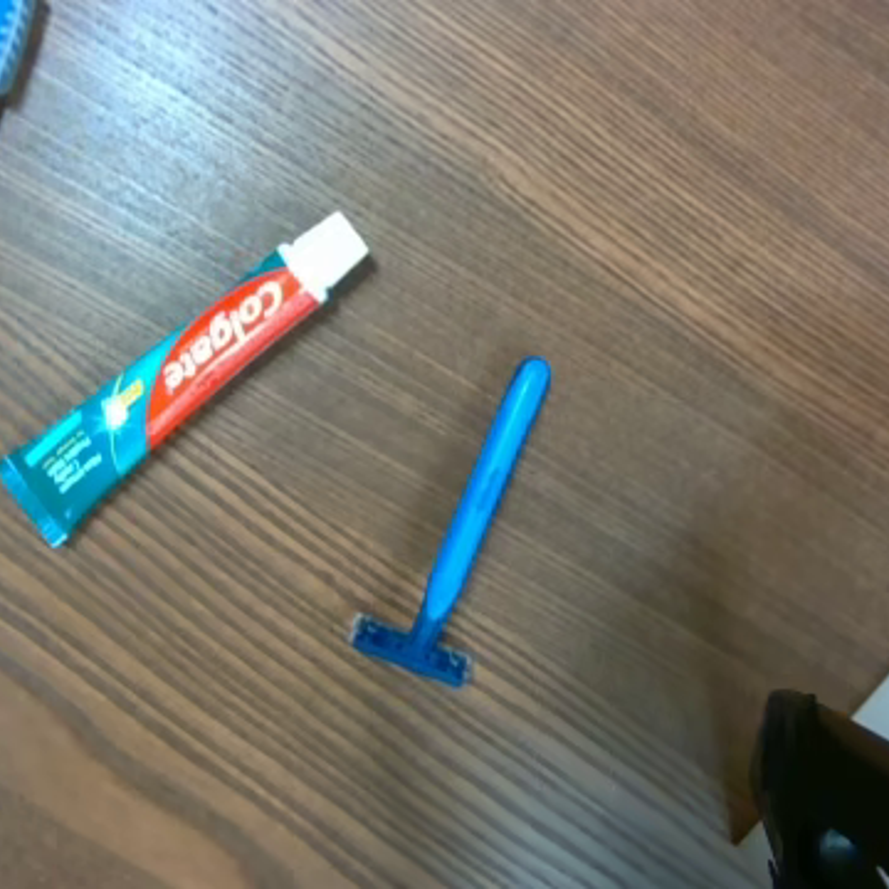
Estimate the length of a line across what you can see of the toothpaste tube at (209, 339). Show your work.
Actual size ≈ 14.1 cm
Endpoints: (26, 507), (343, 217)
Size in pixels = √((343 - 26)² + (507 - 217)²) = 430 px
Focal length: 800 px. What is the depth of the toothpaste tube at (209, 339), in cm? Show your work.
Distance from the camera = focal length · actual size / size in pixels = 800 · 14.1 / 430 = 26.2 cm
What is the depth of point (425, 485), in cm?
27.3
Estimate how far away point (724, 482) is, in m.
0.272
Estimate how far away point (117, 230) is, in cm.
26.2
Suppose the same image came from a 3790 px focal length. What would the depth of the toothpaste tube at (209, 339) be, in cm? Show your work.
Distance from the camera = focal length · actual size / size in pixels = 3790 · 14.1 / 430 = 124.3 cm
